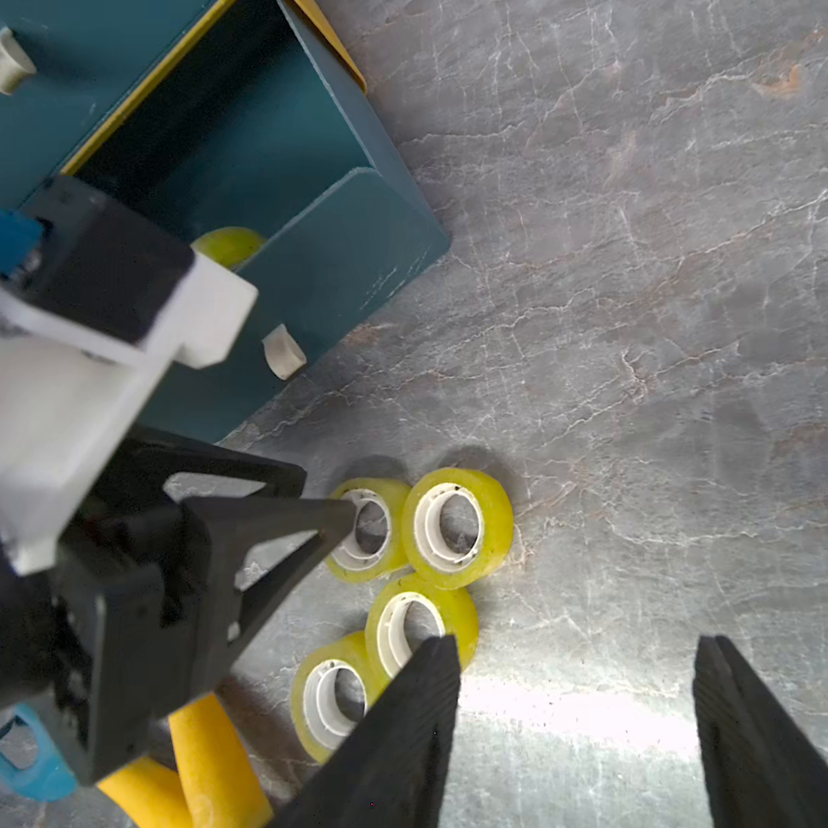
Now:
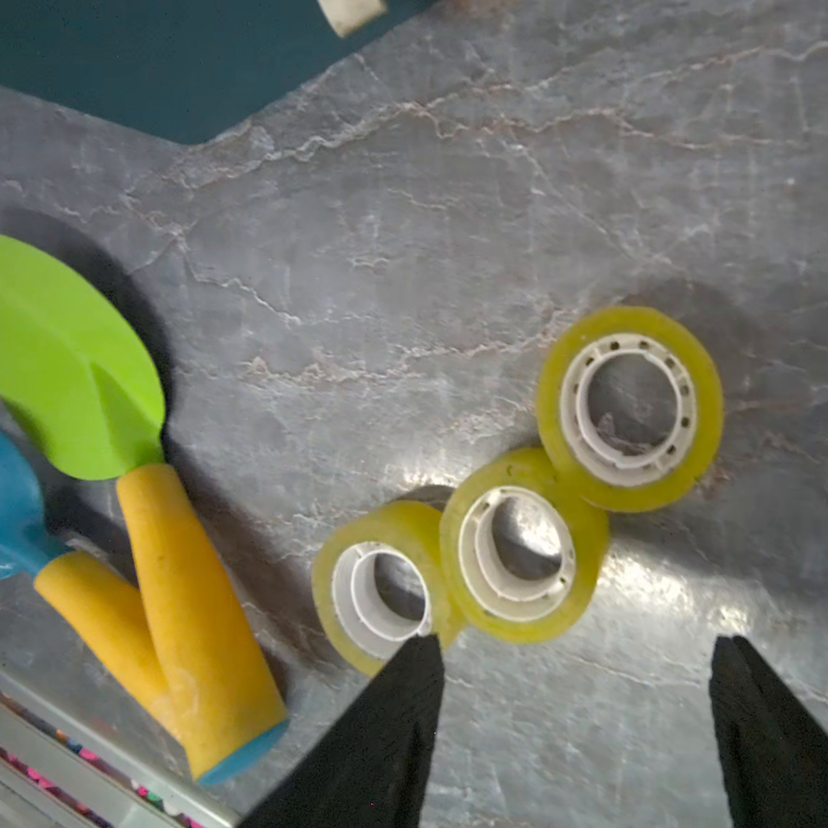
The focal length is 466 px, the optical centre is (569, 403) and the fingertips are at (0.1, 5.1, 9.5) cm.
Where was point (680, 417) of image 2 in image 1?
[484, 523]
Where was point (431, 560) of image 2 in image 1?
[362, 661]
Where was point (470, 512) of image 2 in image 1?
[382, 619]
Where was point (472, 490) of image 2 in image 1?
[380, 604]
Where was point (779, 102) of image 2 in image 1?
[508, 347]
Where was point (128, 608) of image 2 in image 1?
[164, 782]
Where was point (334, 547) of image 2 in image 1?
[303, 673]
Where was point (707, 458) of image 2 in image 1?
[508, 544]
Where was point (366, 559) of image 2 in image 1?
[326, 679]
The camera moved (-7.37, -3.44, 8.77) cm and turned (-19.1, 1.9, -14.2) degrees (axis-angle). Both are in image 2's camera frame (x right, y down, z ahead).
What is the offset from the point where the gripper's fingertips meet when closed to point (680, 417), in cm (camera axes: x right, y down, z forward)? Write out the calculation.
Same point in image 1: (484, 523)
Lens distortion: small
Without the rotation = (484, 523) rotated by (19.1, -1.9, 14.2) degrees = (463, 341)
Shift in x = 463 - 680 = -217 px
Pixels from centre = 463 - 569 = -106 px
Depth = (focal length * move right - pixels from centre * move ahead) / shift = (466 * (-7.37) - (-106) * 8.77) / (-217) = (-3434.42 - (-929.62)) / (-217) = -2504.8 / (-217) = 11.5 cm
Right of the camera = (x - centre x) * depth / focal length = (680 - 569) * 11.5 / 466 = 2.7 cm
Down from the camera = (y - centre y) * depth / focal length = (417 - 403) * 11.5 / 466 = 0.3 cm
From the fingertips = (right, down, depth) - fingertips = (2.7, 0.3, 11.5) - (0.1, 5.1, 9.5) = (2.6, -4.8, 2.0) cm
Between the fingers? no
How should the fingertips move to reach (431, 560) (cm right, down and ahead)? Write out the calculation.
Same point in image 1: (362, 661)
Lens distortion: small, but non-square pixels can throw off triangulation
Estimated depth ≈ 13.6 cm
Right of the camera ≈ -4.1 cm
Down from the camera ≈ 4.3 cm
From the fingertips = (right, down, depth) - fingertips = (-4.1, 4.3, 13.6) - (0.1, 5.1, 9.5) = (-4.2, -0.8, 4.1) cm
Between the fingers? no
